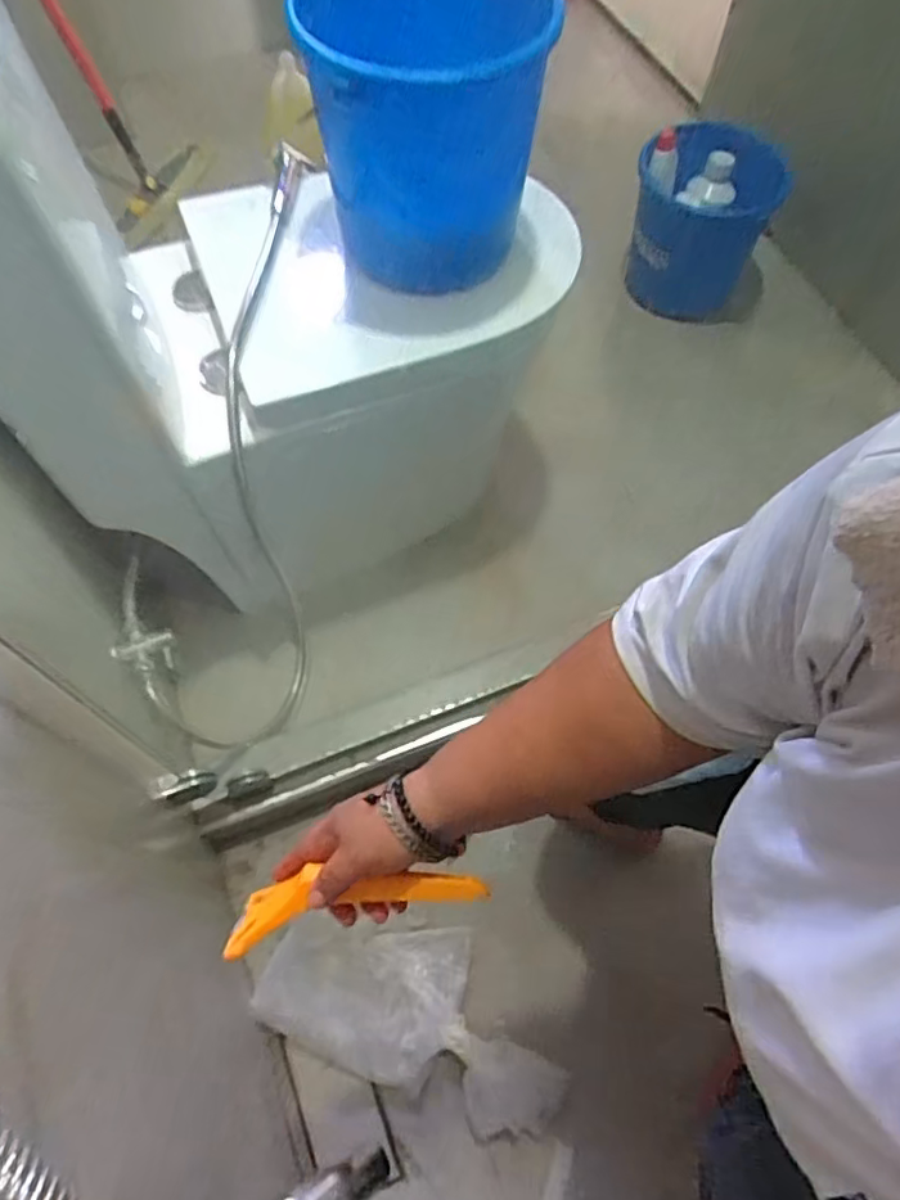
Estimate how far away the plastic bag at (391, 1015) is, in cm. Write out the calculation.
Opposite edges: (280, 937), (568, 1085)
Real size ~ 39.9 cm
Size in pixels = sqrt((568 - 280)**2 + (1085 - 937)**2) = 324 px
Focal length ~ 740 px
Distance = focal length * real size / size in pixels = 740 * 39.9 / 324 = 91.1 cm
